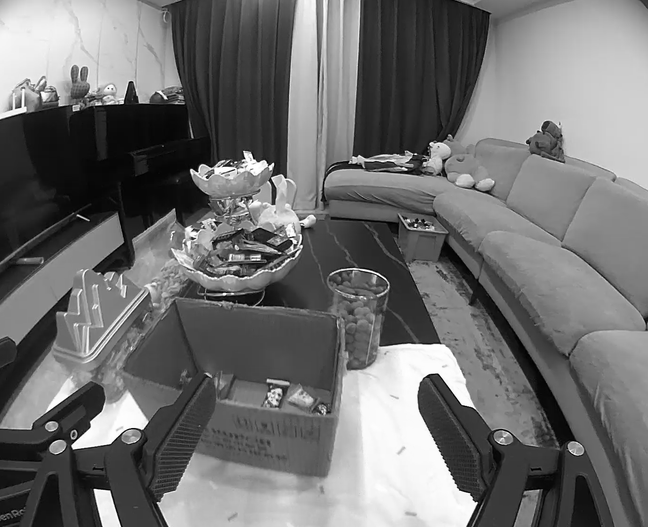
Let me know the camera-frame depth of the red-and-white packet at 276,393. Its depth is about 0.38 m.
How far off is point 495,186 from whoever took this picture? Roughly 1.93 m from the viewpoint.
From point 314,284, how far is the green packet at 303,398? roughly 0.36 m
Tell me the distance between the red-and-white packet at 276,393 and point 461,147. ~2.60 m
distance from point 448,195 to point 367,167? Estimated: 0.64 m.
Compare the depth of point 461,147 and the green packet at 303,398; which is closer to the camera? The green packet at 303,398, by the look of it.
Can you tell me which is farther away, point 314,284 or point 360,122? Point 360,122 is the more distant one.
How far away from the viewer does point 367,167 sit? Roughly 2.04 m.
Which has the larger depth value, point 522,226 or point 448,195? Probably point 448,195.
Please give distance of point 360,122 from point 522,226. I get 1.71 m.
